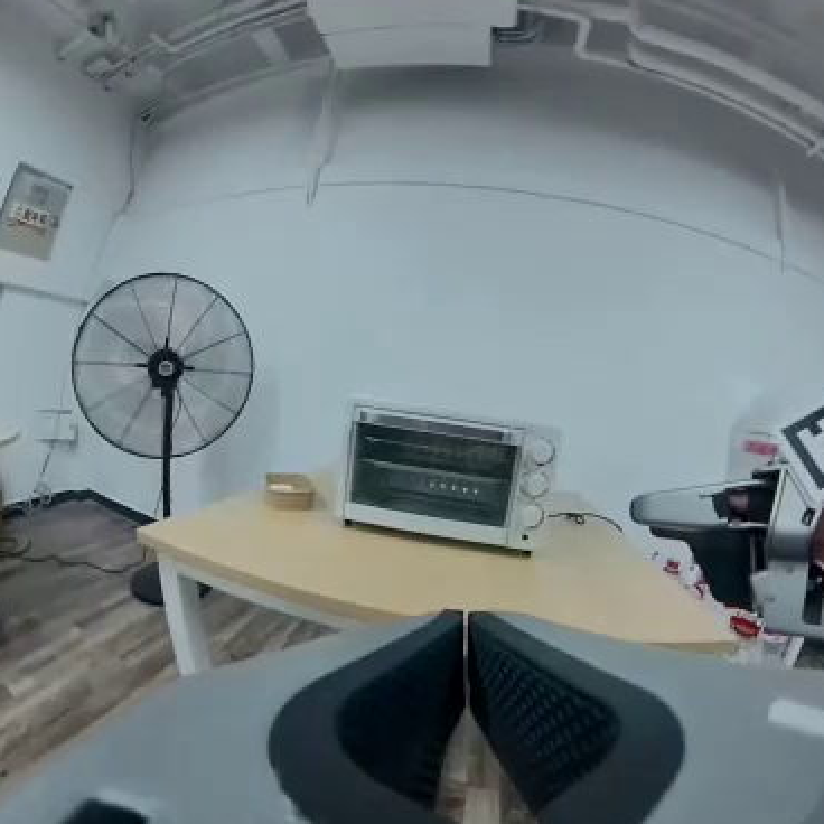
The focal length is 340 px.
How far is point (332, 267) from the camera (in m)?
1.50
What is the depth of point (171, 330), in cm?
111.3
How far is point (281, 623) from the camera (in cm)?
131.3
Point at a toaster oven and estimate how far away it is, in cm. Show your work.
Location: (442, 475)
Opposite edges: (346, 463), (550, 492)
Span in the image = √((550 − 346)² + (492 − 463)²) = 206 px
Physical span ≈ 41.0 cm
Depth = focal length × physical span ÷ span in the image = 340 × 41.0 ÷ 206 = 67.7 cm
